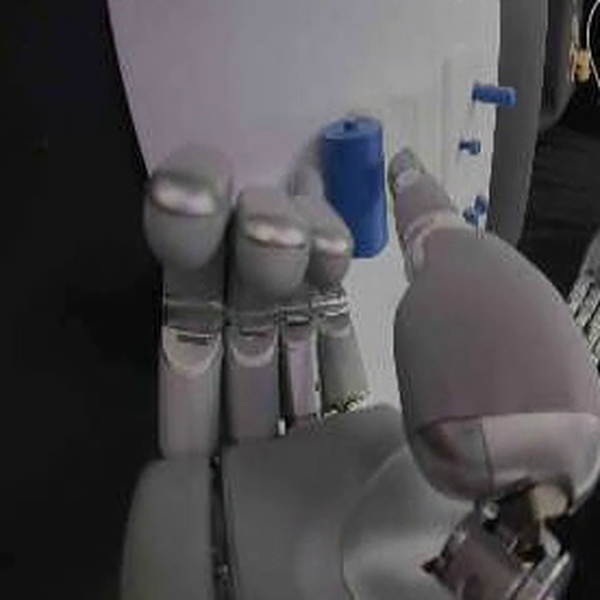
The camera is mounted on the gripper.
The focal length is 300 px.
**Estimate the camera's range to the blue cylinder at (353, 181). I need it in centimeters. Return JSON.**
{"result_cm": 13.2}

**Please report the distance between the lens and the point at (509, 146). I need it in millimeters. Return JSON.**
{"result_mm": 346}

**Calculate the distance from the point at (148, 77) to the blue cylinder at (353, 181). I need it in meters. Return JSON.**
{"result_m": 0.096}

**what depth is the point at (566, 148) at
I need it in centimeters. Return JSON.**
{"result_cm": 158.2}

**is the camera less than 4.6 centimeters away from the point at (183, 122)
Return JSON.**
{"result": false}

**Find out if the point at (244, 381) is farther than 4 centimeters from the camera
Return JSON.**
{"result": true}

